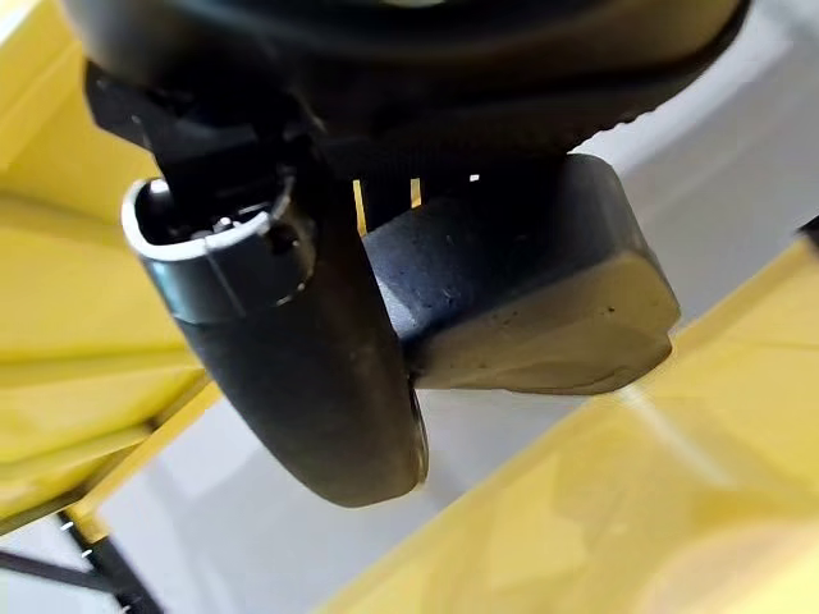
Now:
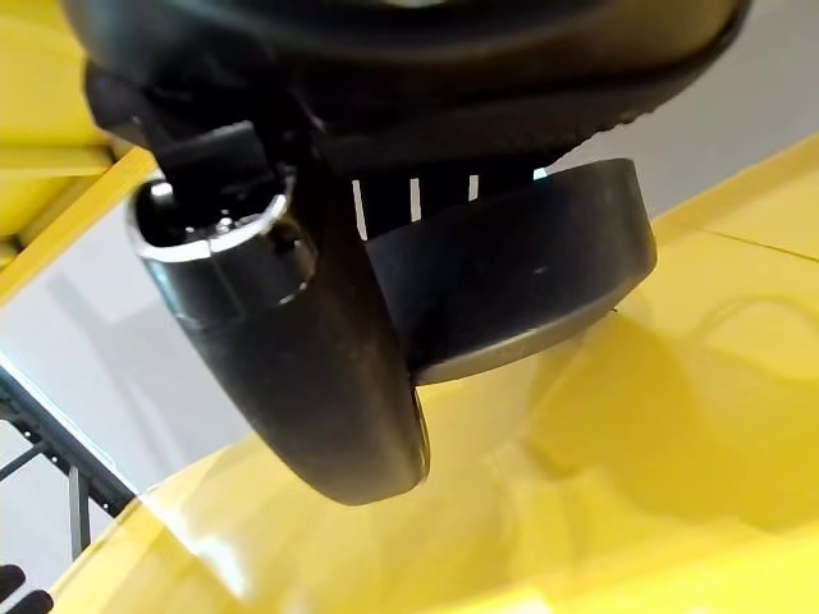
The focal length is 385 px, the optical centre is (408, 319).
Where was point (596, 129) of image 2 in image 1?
on the gripper
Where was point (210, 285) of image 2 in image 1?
on the gripper
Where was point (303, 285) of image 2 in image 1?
on the gripper
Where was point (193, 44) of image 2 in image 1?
on the gripper
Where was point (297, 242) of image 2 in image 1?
on the gripper
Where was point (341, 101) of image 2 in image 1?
on the gripper
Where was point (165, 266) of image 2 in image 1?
on the gripper
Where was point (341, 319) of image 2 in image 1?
on the gripper
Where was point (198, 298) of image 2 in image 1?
on the gripper
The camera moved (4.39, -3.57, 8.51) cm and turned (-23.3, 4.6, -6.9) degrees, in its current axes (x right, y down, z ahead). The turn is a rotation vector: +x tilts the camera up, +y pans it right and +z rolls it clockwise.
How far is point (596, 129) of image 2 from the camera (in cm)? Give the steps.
Match in image 1: it moves with the camera, so can't triangulate
Depth ≈ 5.7 cm
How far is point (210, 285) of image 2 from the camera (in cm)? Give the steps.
Match in image 1: it moves with the camera, so can't triangulate
Depth ≈ 5.2 cm
